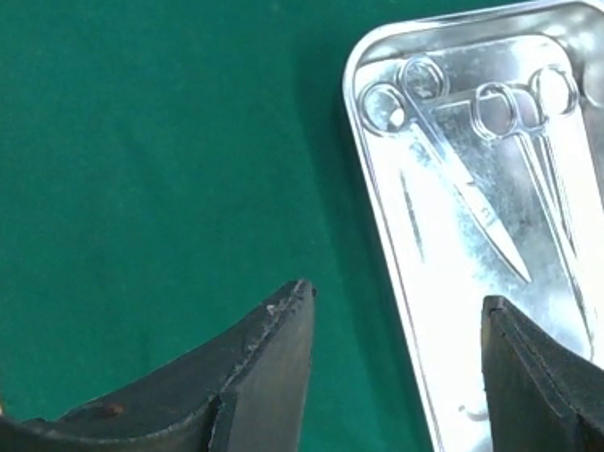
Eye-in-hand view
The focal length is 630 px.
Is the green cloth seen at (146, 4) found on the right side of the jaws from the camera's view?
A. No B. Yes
A. No
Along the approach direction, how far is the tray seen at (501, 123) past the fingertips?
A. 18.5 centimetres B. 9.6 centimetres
A. 18.5 centimetres
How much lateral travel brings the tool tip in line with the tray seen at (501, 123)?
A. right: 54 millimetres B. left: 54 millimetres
A. right: 54 millimetres
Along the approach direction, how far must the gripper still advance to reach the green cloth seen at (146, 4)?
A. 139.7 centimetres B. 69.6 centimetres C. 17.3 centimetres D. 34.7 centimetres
C. 17.3 centimetres
